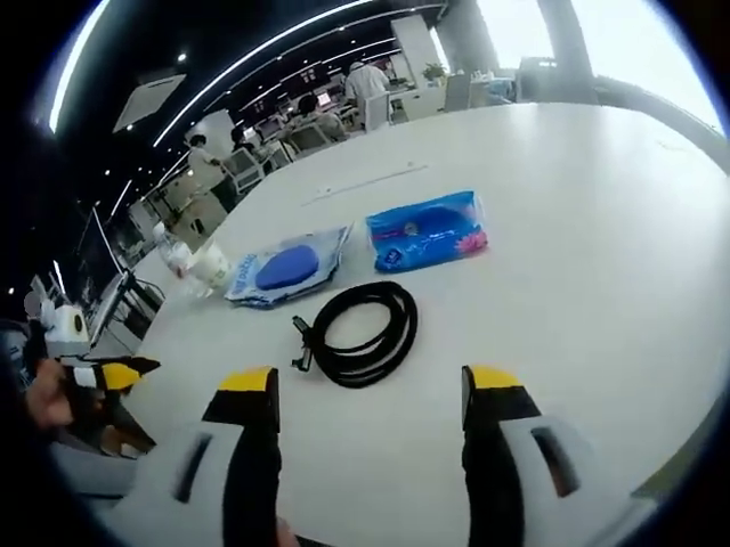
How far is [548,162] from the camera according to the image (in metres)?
0.320

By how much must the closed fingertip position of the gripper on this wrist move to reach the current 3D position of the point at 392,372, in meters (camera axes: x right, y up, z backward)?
(0.007, -0.028, -0.054)

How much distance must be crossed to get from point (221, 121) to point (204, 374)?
5.690 metres

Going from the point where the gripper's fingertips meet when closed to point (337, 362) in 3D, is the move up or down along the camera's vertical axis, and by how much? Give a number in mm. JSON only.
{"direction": "down", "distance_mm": 26}

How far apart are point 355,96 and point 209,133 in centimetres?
386.0

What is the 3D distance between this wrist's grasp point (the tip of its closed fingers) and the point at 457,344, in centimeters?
7.8

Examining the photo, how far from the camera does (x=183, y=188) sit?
380.0 cm

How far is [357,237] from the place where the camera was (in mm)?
345

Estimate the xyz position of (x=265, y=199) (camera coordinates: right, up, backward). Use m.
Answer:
(-0.349, 0.228, -0.725)

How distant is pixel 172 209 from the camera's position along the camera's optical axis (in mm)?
3953

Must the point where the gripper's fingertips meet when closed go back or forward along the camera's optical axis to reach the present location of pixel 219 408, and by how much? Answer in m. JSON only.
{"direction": "back", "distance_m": 0.060}

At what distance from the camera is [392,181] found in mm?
449

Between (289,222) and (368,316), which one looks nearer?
(368,316)

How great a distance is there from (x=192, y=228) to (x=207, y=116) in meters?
2.520

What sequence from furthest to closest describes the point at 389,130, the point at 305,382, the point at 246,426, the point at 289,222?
the point at 389,130
the point at 289,222
the point at 305,382
the point at 246,426

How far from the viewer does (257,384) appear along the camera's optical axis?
8.5 centimetres

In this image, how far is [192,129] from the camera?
349.9 centimetres

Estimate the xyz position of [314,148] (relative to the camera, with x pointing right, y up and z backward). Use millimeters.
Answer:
(-588, 1259, -2264)

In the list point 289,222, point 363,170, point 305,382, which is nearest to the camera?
point 305,382

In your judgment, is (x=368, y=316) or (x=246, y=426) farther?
(x=368, y=316)

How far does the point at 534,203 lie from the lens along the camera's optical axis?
26.0cm

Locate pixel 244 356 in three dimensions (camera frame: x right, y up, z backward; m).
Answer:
(-0.153, -0.106, -0.251)

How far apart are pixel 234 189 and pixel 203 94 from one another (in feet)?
7.786

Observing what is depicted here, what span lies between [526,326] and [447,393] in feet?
0.274

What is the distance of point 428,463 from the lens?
0.389 feet

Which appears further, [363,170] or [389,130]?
[389,130]

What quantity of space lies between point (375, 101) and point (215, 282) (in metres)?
1.893
